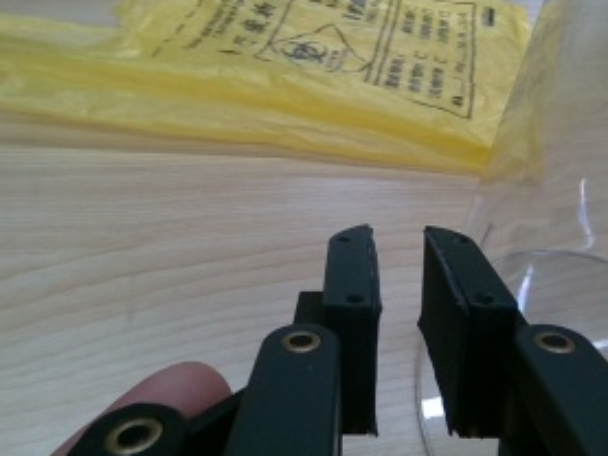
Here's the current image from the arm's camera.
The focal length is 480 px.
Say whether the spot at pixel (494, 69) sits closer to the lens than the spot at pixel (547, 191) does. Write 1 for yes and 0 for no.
0

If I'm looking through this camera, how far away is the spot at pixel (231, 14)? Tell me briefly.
Approximately 32.3 centimeters.

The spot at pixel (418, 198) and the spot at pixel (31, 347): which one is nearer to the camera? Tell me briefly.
The spot at pixel (31, 347), it seems.

